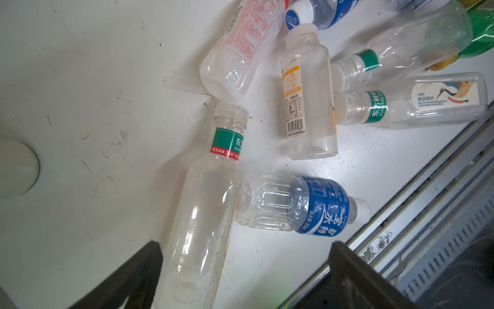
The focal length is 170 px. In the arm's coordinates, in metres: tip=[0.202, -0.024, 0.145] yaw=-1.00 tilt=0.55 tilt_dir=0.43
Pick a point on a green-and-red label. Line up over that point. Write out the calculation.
Green-and-red label: at (227, 140)
Spot straight below the gripper: (237, 213)
Error right in the picture: about -0.011 m
Error up in the picture: about 0.072 m
Picture right, in the arm's axes = (cos(yaw), sin(yaw)) = (cos(-1.00), sin(-1.00)) = (0.540, -0.841)
Picture up, in the arm's axes = (-sin(yaw), cos(yaw)) = (0.841, 0.540)
Move = error right * picture right + error up * picture up = -0.011 * (0.540, -0.841) + 0.072 * (0.841, 0.540) = (0.055, 0.048) m
Goal = tip + move = (0.202, -0.024) + (0.055, 0.048) = (0.257, 0.024) m
Length of the move = sqrt(0.055^2 + 0.048^2) = 0.073 m
Lined up to begin with (within 0.02 m)? 0.073 >= 0.02, so no
